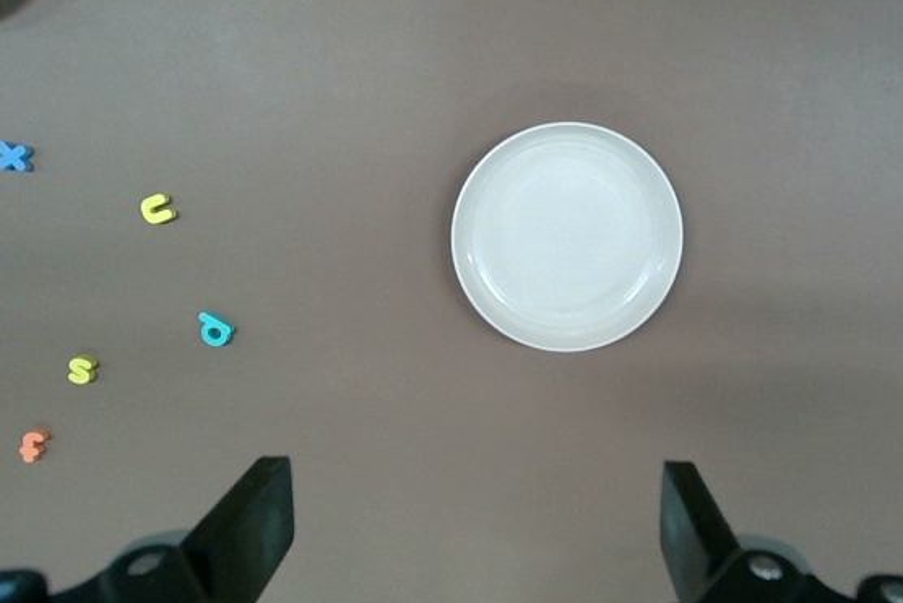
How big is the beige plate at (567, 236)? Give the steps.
Physical span ≈ 19.9 cm
Opposite edges: (450, 237), (682, 237)
Apparent span = 682 - 450 = 232 px
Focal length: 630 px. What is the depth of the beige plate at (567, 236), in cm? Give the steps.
Distance from the camera = focal length · physical span / apparent span = 630 · 19.9 / 232 = 54.0 cm
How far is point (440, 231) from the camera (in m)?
0.56
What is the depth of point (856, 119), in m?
0.55
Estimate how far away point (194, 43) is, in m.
0.54
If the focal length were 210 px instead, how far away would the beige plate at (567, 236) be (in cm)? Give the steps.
Distance from the camera = focal length · physical span / apparent span = 210 · 19.9 / 232 = 18.0 cm
